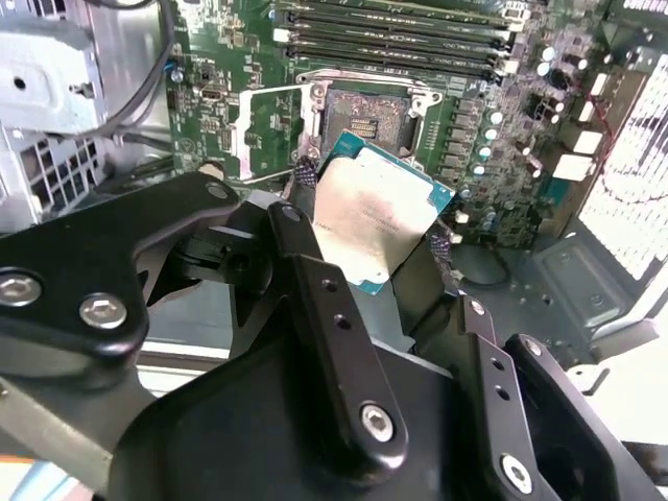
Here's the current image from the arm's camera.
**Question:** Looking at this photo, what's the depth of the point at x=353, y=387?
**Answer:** 6.5 cm

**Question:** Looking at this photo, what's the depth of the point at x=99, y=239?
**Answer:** 7.2 cm

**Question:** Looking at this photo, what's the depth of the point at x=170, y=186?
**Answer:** 9.5 cm

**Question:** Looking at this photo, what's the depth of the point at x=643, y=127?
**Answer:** 25.0 cm

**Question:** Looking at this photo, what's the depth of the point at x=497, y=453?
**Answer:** 6.8 cm

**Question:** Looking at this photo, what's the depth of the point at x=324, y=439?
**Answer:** 6.2 cm

